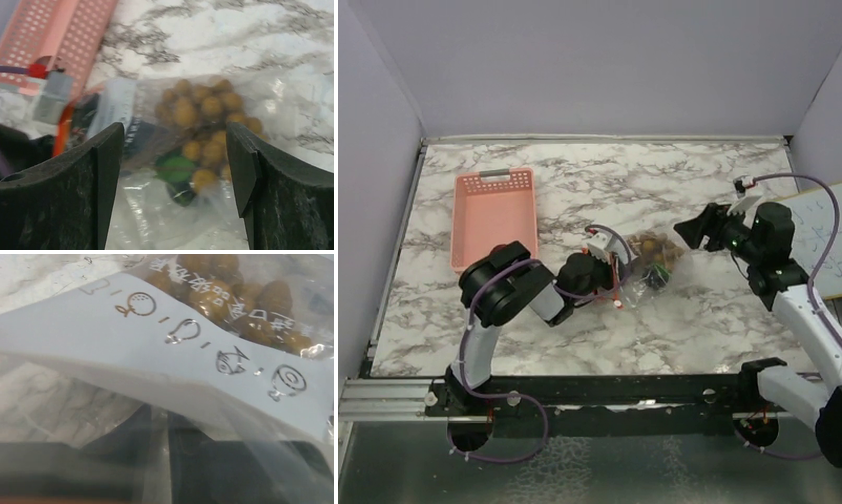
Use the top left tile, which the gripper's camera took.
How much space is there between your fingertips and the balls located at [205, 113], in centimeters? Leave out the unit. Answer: 15.1
